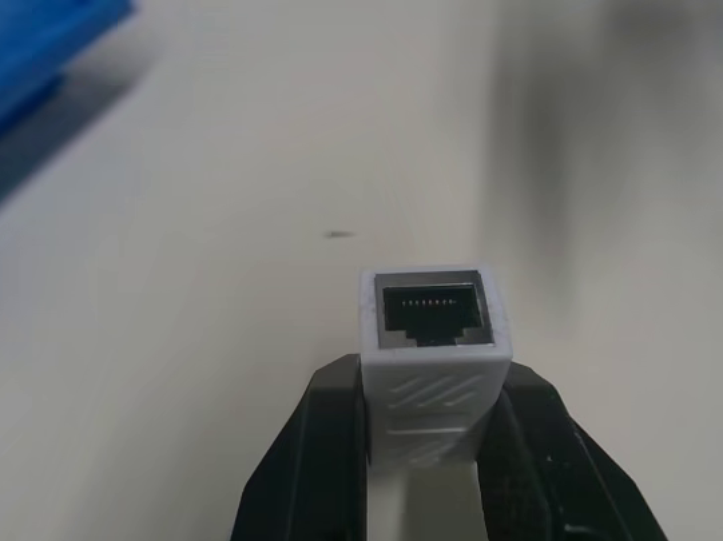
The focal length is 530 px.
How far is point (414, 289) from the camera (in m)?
0.079
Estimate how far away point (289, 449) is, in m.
0.068
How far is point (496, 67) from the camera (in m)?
0.189
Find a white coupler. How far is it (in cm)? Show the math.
Location: (430, 350)
Opposite edges: (362, 372), (509, 364)
Apparent size = √((509 − 362)² + (372 − 364)²) = 147 px
Physical size ≈ 2.0 cm
Distance = focal length × physical size ÷ apparent size = 530 × 2.0 ÷ 147 = 7.2 cm
